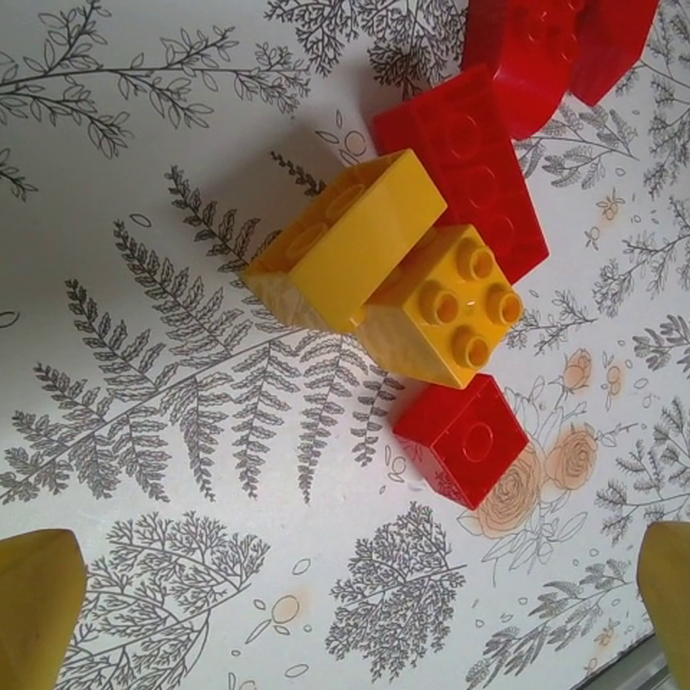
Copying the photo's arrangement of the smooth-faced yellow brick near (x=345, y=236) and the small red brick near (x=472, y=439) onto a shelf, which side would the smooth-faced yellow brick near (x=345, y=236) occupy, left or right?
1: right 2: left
2
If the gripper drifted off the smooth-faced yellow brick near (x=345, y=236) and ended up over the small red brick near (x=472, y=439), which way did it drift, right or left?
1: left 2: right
2
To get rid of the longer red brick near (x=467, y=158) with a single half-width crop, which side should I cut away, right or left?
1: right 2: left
1
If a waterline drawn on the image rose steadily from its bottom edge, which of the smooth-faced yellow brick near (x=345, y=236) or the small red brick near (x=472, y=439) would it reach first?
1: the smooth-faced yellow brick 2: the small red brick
2
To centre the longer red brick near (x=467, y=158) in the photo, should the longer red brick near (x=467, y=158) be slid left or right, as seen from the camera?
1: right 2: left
2
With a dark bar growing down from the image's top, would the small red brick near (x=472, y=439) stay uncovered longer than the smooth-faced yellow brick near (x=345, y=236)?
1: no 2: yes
2
